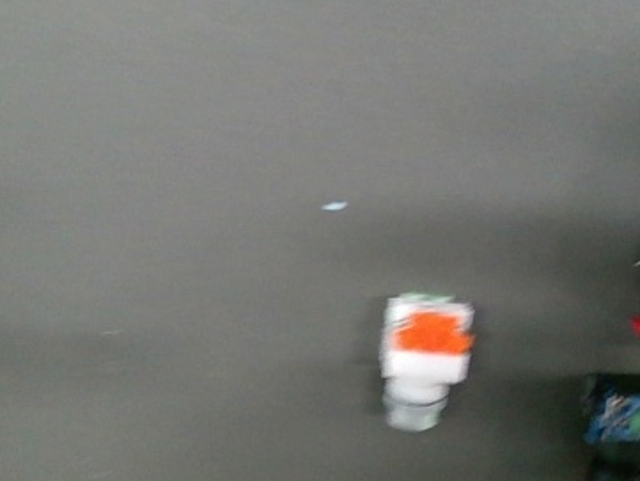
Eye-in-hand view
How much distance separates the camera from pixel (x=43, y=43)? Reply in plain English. Looking through the camera, pixel (x=43, y=43) is about 31.6 centimeters away.
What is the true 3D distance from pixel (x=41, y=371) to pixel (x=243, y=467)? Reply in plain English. The segment joining pixel (x=41, y=371) and pixel (x=243, y=467) has a length of 11.9 centimeters.
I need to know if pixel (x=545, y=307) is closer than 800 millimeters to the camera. Yes
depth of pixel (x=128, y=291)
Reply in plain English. Pixel (x=128, y=291) sits 34.6 centimeters from the camera.
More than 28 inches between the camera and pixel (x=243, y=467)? No
